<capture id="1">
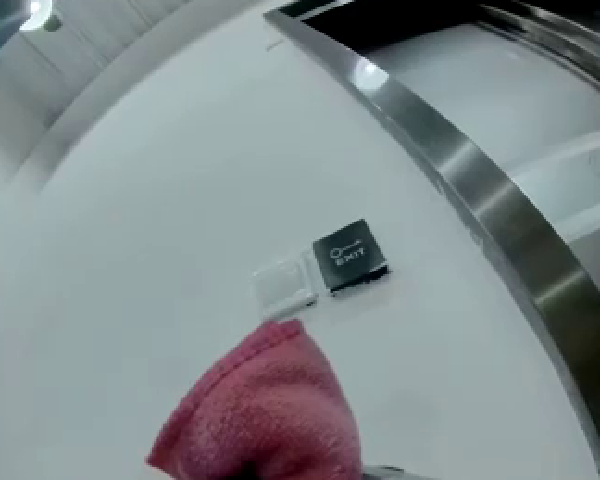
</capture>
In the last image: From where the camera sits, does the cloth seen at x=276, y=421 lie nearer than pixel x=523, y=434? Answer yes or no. Yes.
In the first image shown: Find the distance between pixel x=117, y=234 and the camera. 73 cm.
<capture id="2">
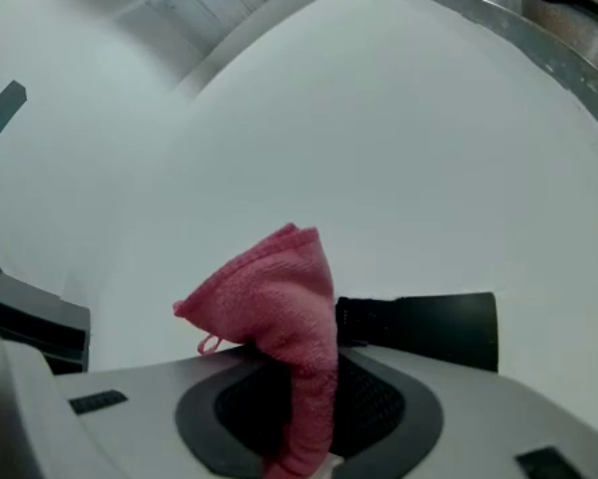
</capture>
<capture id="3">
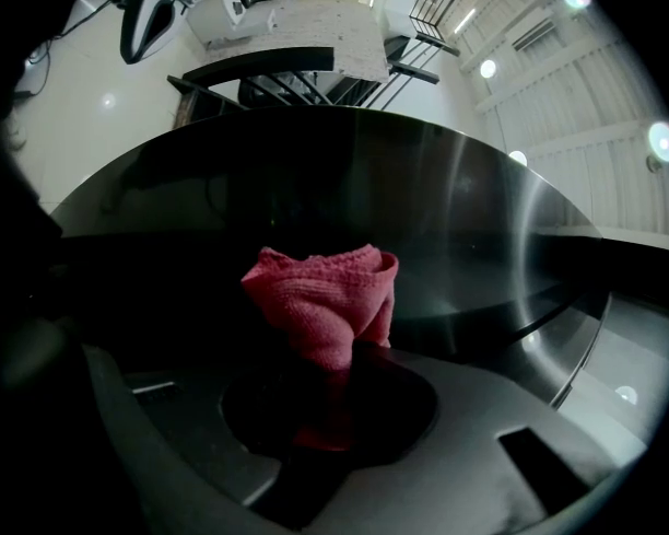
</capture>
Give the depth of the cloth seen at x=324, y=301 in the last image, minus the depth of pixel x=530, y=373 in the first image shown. -12 cm.
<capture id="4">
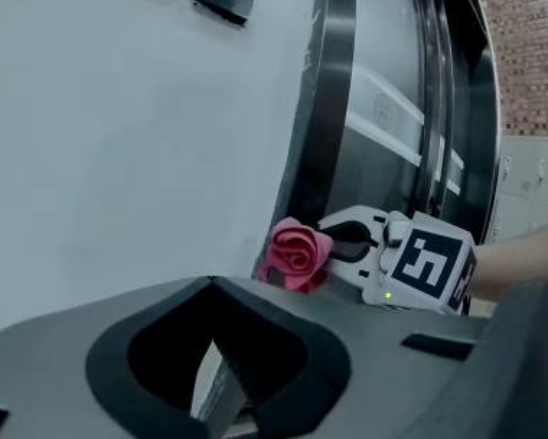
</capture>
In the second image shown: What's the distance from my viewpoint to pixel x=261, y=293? 8 cm.
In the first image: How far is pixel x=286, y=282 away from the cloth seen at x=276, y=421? 32 cm.
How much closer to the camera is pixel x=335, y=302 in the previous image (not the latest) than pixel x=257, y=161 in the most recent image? 22 cm.
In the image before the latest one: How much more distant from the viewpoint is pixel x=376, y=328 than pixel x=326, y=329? 2 cm.
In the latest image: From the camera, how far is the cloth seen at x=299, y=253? 27 cm.
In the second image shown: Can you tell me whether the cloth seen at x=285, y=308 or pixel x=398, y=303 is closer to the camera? The cloth seen at x=285, y=308.
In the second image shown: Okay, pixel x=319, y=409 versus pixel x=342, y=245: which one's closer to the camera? Pixel x=319, y=409.
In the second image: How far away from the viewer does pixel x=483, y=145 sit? 10 cm.
